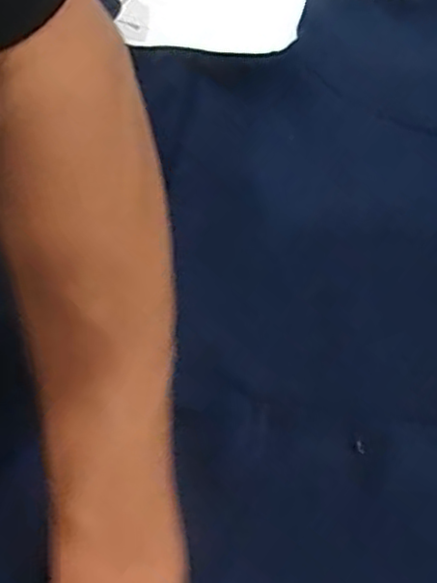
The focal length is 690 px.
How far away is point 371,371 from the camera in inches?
15.92

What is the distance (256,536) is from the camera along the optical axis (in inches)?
15.02

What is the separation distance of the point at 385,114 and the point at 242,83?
0.106m

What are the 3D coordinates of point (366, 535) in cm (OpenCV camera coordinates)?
(8.0, 12.8, 37.3)

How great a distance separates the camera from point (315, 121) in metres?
0.480

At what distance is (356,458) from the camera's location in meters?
0.385

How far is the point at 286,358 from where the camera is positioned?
1.348ft

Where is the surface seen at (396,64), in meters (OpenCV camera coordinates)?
(0.136, -0.173, 0.497)

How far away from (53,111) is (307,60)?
0.280 meters

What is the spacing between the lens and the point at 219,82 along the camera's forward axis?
49.5cm

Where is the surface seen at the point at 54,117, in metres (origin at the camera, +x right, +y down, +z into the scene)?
(-0.061, -0.068, 0.271)

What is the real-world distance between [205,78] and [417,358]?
0.249m

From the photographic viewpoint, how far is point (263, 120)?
0.483 metres

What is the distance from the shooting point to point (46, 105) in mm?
271

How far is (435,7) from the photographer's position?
525mm
